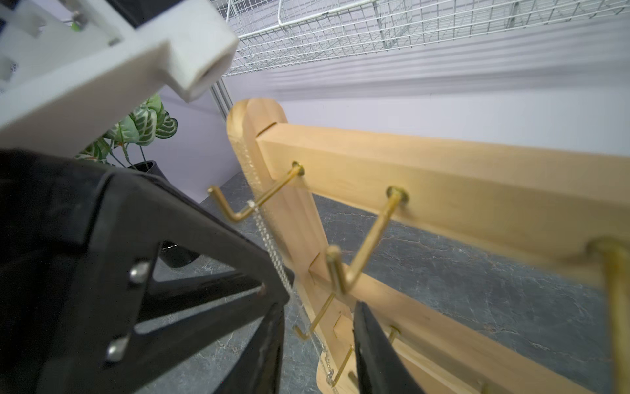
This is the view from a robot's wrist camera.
Q1. If a depth cutoff kept only the closer of the gold hook at (283, 182) and the potted plant at (147, 123), would the gold hook at (283, 182) be cut out?
A1. no

Q2. Measuring each object's horizontal distance from the right edge of the image, which is farther, the gold hook at (283, 182) or the potted plant at (147, 123)?
A2. the potted plant

Q3. Swiping the potted plant at (147, 123) toward the gripper: right or left, from the camera's view?
A3. right

